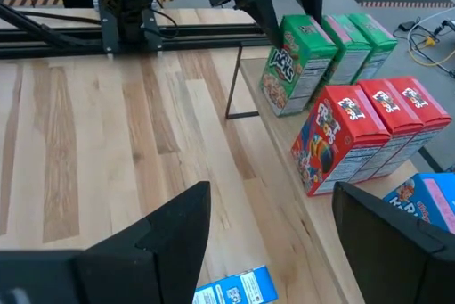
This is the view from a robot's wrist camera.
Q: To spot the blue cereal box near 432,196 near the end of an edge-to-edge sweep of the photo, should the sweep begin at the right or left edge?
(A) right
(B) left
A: (B) left
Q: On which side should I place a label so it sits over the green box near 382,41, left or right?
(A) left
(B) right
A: (B) right
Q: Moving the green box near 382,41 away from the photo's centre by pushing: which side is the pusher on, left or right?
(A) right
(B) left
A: (B) left
